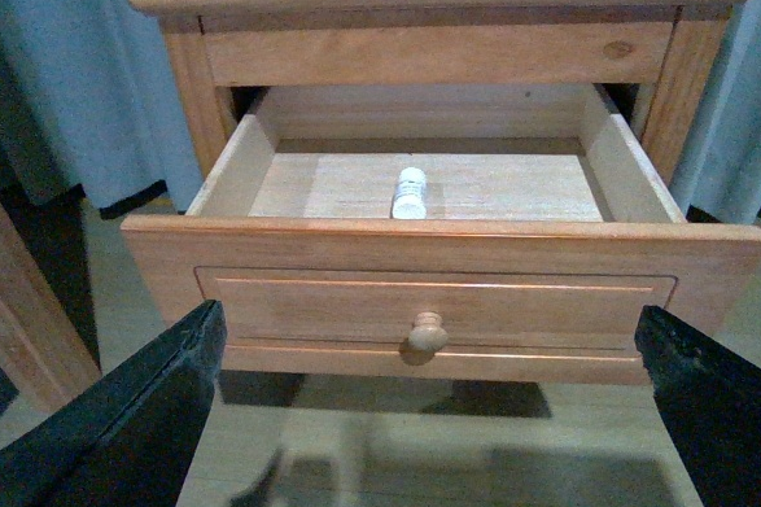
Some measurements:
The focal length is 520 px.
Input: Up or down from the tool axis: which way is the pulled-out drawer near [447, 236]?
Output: down
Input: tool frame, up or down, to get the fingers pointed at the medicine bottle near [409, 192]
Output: down
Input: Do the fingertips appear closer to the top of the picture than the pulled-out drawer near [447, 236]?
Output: no
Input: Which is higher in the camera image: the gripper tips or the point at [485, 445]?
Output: the gripper tips
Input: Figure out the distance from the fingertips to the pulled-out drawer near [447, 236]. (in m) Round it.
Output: roughly 0.18 metres
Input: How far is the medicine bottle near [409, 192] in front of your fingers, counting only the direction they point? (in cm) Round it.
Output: roughly 30 centimetres
